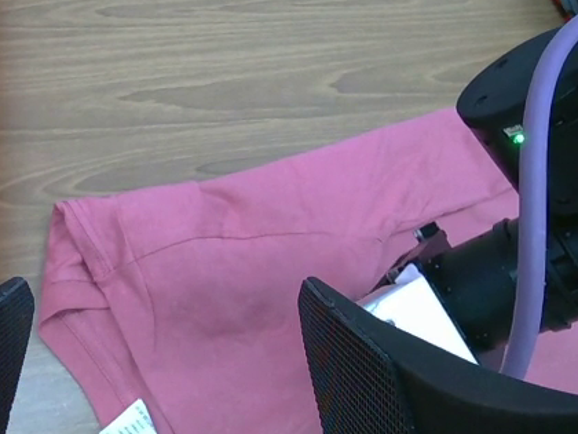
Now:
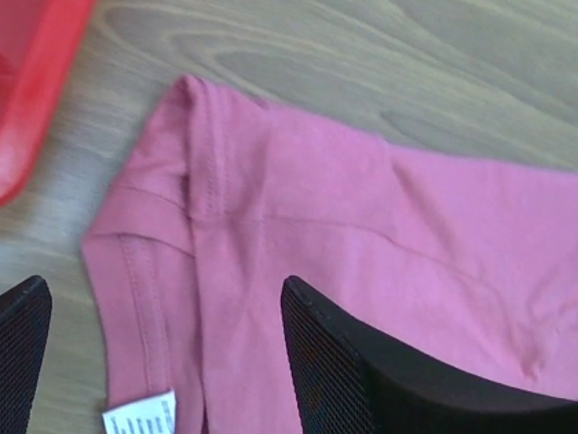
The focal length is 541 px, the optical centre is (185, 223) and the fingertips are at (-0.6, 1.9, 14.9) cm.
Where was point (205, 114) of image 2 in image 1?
[72, 216]
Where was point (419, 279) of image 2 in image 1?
[265, 250]
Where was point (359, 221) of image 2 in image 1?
[199, 234]
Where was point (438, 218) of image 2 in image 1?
[261, 209]
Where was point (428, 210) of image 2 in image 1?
[251, 207]
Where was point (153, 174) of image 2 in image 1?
[62, 269]
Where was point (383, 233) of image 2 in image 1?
[221, 236]
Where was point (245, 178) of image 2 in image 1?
[114, 241]
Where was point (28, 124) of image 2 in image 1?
out of view
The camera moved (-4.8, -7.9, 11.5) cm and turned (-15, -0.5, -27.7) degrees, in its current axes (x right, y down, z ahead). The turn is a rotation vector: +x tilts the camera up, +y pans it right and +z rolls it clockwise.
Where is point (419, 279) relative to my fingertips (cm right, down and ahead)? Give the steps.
Same point in image 1: (265, 250)
Lens distortion: small
With the camera's turn undone = (265, 250) rotated by (15, 0.5, 27.7) degrees = (283, 148)
Parallax in x = 283 - 419 = -136 px
Pixels from centre = 283 - 185 = 98 px
Depth = (focal length × move right - pixels from centre × move ahead) / parallax = (541 × (-4.8) - 98 × 11.5) / (-136) = (-2596.8 - 1127) / (-136) = -3723.8 / (-136) = 27.4 cm
Right of the camera = (x - centre x) × depth / focal length = (419 - 185) × 27.4 / 541 = 11.9 cm
Down from the camera = (y - centre y) × depth / focal length = (279 - 223) × 27.4 / 541 = 2.8 cm
Offset = (right, down, depth) - fingertips = (11.9, 2.8, 27.4) - (-0.6, 1.9, 14.9) = (12.5, 0.9, 12.5) cm
Between the fingers? no
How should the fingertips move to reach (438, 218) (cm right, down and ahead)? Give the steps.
Same point in image 1: (261, 209)
Lens distortion: small
With the camera's turn undone = (261, 209) rotated by (15, 0.5, 27.7) degrees = (300, 109)
Parallax in x = 300 - 438 = -138 px
Pixels from centre = 300 - 185 = 115 px
Depth = (focal length × move right - pixels from centre × move ahead) / parallax = (541 × (-4.8) - 115 × 11.5) / (-138) = (-2596.8 - 1322.5) / (-138) = -3919.3 / (-138) = 28.4 cm
Right of the camera = (x - centre x) × depth / focal length = (438 - 185) × 28.4 / 541 = 13.3 cm
Down from the camera = (y - centre y) × depth / focal length = (218 - 223) × 28.4 / 541 = -0.3 cm
Offset = (right, down, depth) - fingertips = (13.3, -0.3, 28.4) - (-0.6, 1.9, 14.9) = (13.9, -2.2, 13.5) cm
Between the fingers? no
